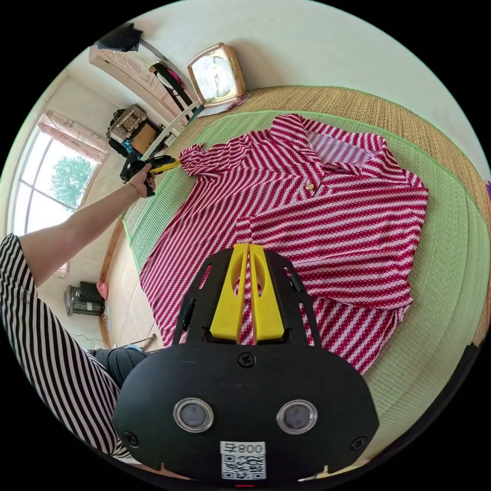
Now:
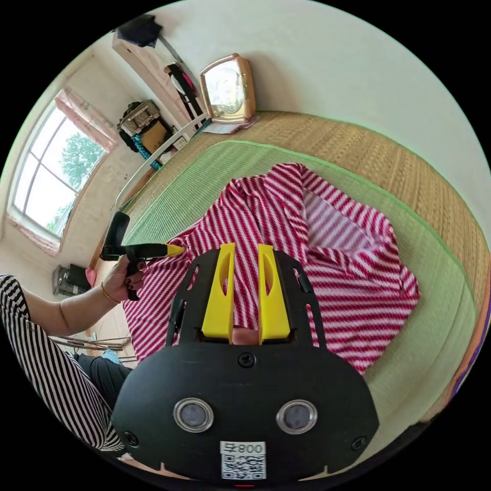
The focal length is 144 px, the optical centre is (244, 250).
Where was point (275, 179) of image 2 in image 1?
[280, 125]
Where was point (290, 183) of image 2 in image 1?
[294, 126]
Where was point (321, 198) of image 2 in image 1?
[322, 134]
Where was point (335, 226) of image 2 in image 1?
[339, 150]
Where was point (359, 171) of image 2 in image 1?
[348, 116]
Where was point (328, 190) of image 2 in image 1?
[326, 128]
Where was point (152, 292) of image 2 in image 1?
[172, 252]
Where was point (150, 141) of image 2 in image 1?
[141, 144]
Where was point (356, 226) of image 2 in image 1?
[356, 147]
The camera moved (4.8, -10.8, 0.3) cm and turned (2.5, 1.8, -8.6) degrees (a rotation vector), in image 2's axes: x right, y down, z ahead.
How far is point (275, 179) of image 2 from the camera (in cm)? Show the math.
Match in image 1: (280, 125)
Lens distortion: too large to triangulate
Depth ≈ 23.8 cm
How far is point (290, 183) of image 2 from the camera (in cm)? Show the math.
Match in image 1: (294, 126)
Lens distortion: too large to triangulate
Depth ≈ 23.1 cm
